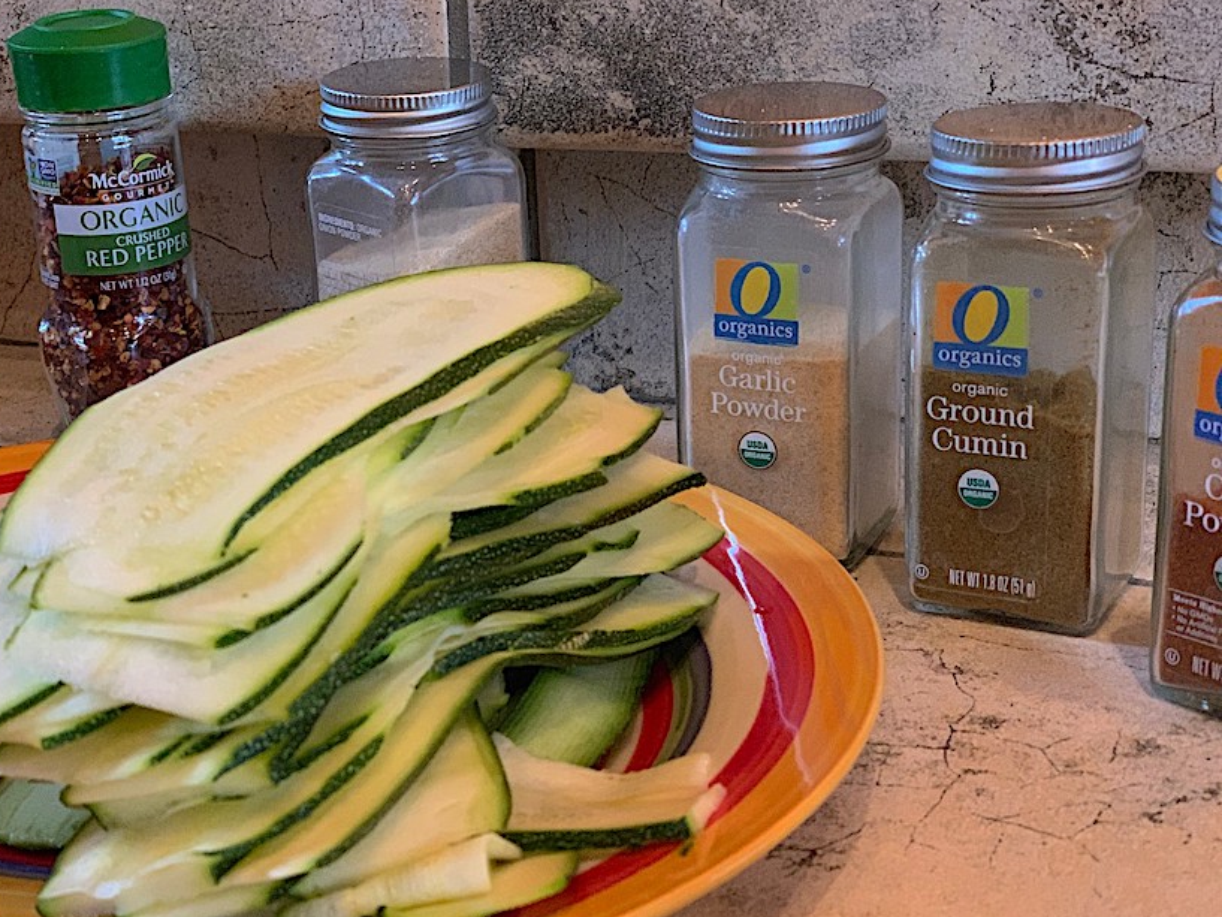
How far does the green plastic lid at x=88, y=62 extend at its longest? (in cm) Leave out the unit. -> 3.9
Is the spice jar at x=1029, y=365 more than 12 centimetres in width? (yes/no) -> No
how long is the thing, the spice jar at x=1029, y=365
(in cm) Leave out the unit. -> 11.4
